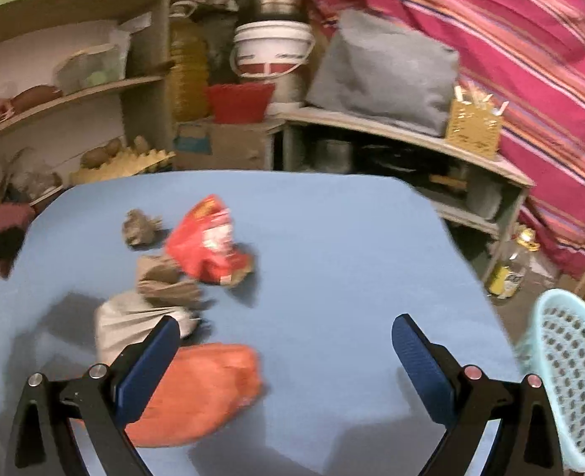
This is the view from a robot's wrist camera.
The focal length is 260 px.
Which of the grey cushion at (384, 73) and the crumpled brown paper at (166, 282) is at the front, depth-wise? the crumpled brown paper
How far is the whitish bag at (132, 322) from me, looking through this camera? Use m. approx. 0.162m
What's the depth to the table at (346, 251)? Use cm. approx. 27.4cm
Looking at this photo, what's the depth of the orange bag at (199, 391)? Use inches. approx. 5.3in
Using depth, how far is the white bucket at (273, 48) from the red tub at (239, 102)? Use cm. approx. 28.3cm
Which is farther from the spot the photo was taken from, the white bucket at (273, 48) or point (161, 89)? the white bucket at (273, 48)
